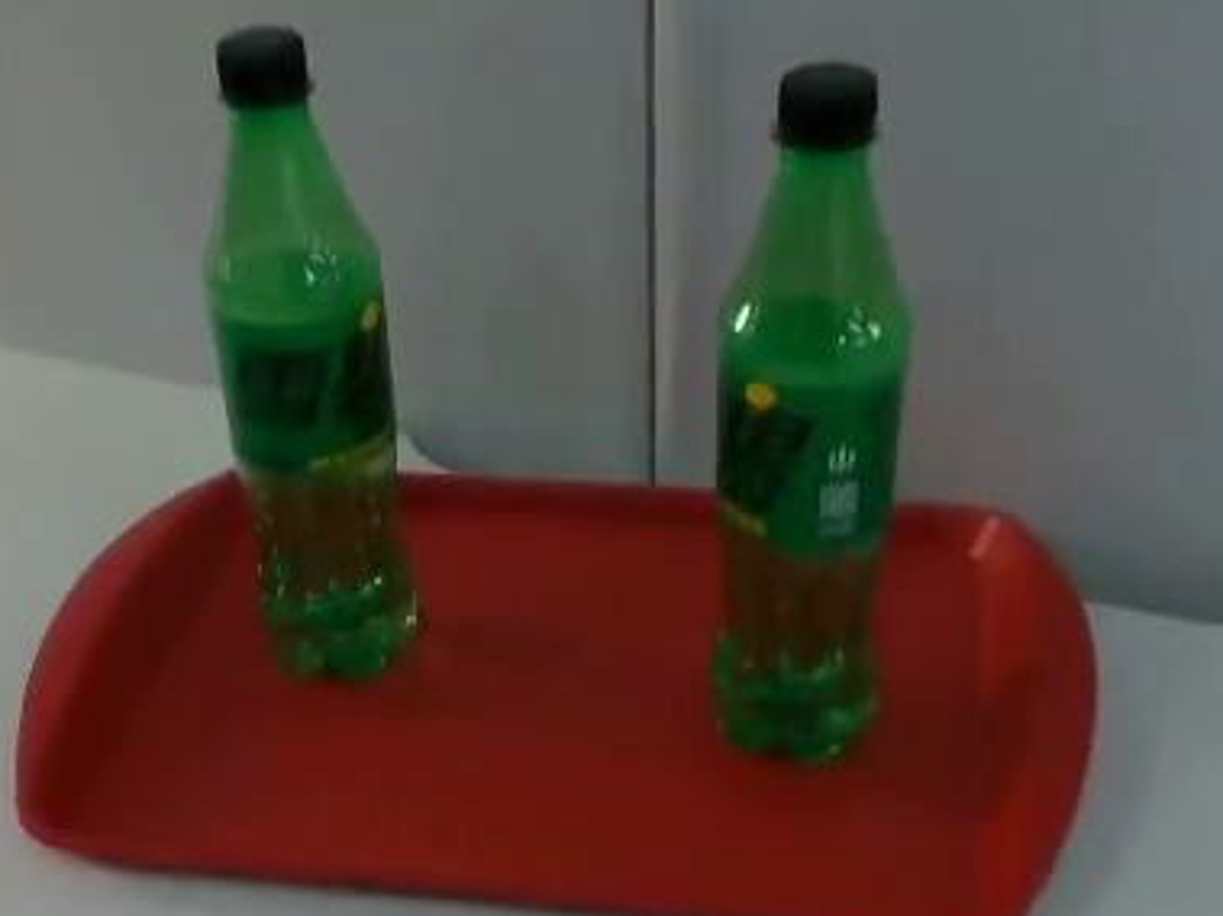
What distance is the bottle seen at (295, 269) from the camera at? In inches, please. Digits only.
26
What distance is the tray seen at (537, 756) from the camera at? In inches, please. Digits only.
28
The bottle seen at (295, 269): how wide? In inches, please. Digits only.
2
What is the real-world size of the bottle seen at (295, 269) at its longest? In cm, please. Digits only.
24
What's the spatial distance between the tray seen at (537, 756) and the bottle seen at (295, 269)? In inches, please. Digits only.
8
